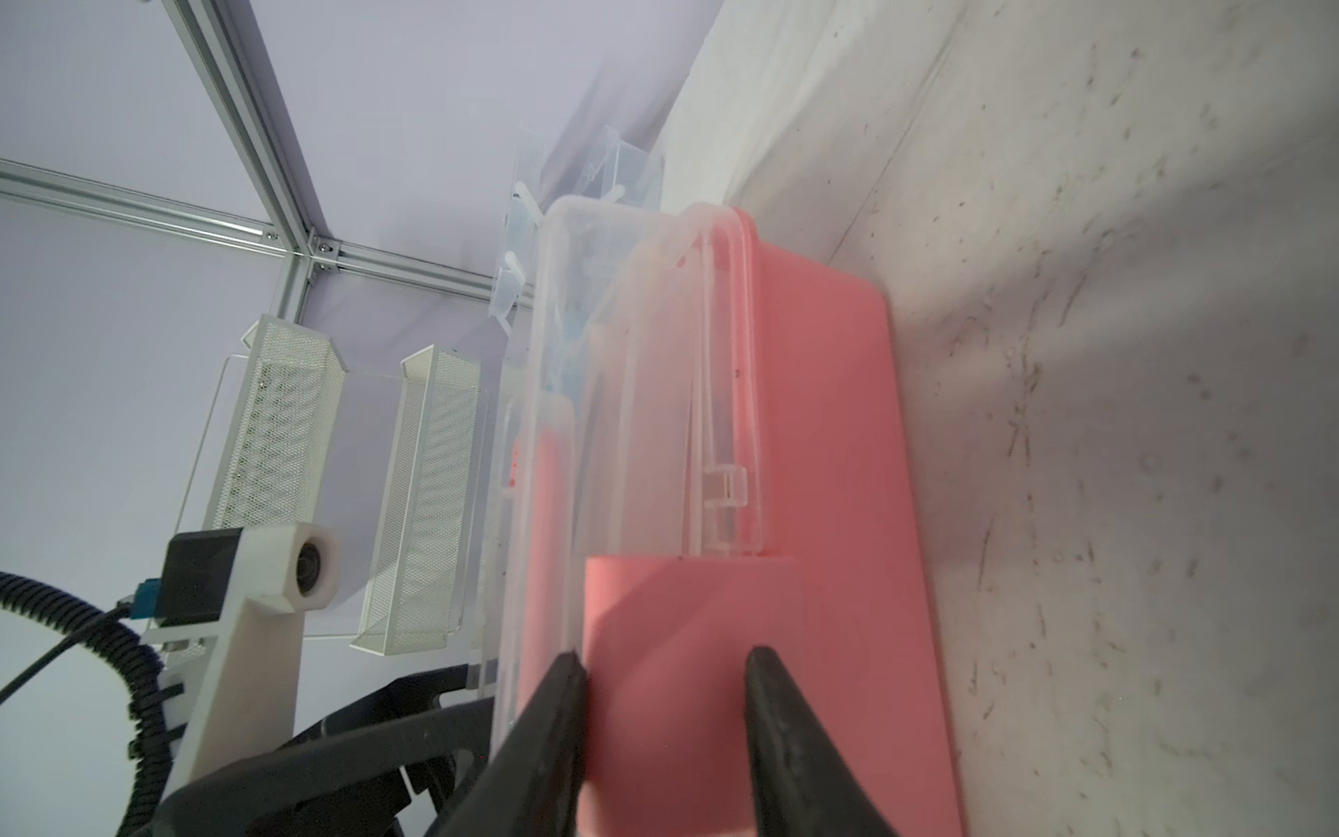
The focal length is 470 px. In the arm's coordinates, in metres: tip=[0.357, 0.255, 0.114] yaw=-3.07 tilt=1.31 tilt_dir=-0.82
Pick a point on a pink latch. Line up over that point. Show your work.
Pink latch: pixel (674, 615)
Spot straight below the gripper: (1000, 664)
Gap right in the image ≈ 0.010 m (measured in the arm's xy plane; from this camera angle, the point appears left of the landing spot)
Gap up in the image ≈ 0.010 m
Image right, in the arm's axes = (cos(yaw), sin(yaw)) = (cos(-3.07), sin(-3.07)) = (-0.997, -0.072)
Image up, in the arm's axes = (-sin(yaw), cos(yaw)) = (0.072, -0.997)
Move = gap right · image right + gap up · image up = 0.010 · (-0.997, -0.072) + 0.010 · (0.072, -0.997) = (-0.009, -0.011) m
Target = tip + move = (0.357, 0.255) + (-0.009, -0.011) = (0.348, 0.244) m
Distance to move = √((-0.009)² + (-0.011)²) = 0.014 m
Lined up before the move (within 0.02 m)? 0.014 < 0.02, so yes
